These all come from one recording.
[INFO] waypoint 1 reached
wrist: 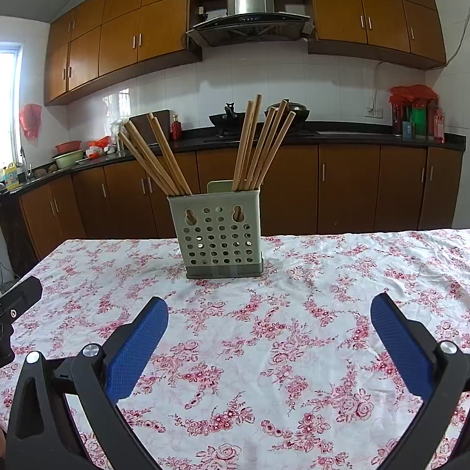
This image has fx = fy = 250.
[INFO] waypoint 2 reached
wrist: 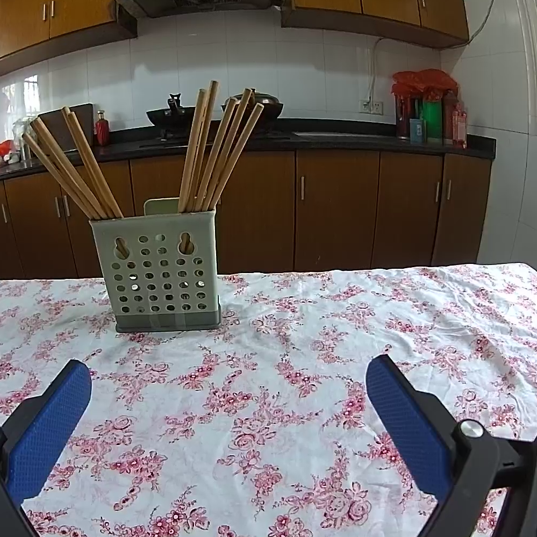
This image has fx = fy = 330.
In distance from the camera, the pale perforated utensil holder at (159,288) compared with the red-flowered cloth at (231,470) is farther.
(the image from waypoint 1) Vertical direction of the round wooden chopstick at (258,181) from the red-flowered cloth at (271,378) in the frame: up
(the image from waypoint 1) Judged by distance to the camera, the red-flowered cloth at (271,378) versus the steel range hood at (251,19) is closer.
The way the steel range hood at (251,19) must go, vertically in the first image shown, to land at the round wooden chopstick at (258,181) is down.
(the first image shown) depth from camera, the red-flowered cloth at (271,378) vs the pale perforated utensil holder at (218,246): closer
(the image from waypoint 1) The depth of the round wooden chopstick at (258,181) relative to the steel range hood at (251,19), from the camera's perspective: closer.
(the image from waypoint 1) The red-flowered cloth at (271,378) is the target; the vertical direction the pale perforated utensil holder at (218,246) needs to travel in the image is down.
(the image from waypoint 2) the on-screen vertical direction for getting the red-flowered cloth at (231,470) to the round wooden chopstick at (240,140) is up
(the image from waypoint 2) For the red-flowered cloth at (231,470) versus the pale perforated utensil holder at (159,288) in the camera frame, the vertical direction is down.
